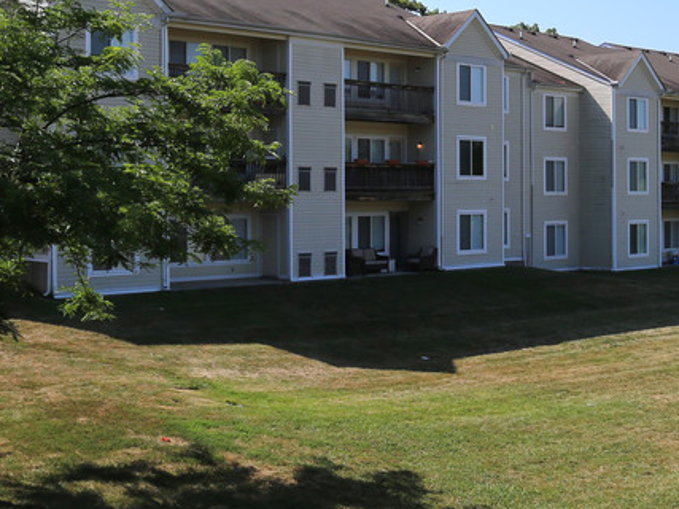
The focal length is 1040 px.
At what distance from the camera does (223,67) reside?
16871 millimetres

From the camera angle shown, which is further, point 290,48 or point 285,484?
point 290,48

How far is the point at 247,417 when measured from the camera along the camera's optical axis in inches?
831

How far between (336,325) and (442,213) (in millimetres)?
10325

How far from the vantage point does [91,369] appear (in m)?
24.4

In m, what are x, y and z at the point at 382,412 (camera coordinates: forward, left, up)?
(22.11, -0.95, -3.24)

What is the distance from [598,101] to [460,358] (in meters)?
21.6

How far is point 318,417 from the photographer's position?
70.2ft

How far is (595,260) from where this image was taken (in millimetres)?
47188

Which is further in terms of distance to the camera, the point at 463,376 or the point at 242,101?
the point at 463,376

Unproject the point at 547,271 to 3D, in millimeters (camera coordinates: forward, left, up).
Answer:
(43001, -8720, -709)

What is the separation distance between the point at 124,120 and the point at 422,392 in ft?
36.8

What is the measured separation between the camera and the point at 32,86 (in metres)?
14.8

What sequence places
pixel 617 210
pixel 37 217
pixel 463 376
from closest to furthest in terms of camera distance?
pixel 37 217, pixel 463 376, pixel 617 210

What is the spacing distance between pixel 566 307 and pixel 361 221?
8480 mm

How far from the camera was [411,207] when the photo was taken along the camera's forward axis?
40.8 meters

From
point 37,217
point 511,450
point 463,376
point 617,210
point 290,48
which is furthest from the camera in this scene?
point 617,210

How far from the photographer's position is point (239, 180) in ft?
55.8

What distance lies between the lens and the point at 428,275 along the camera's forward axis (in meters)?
38.8

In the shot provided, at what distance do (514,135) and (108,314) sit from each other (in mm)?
28625

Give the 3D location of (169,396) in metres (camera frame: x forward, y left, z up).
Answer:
(22.45, 3.37, -2.85)

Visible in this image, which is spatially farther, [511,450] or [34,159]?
[511,450]

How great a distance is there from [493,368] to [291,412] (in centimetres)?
751
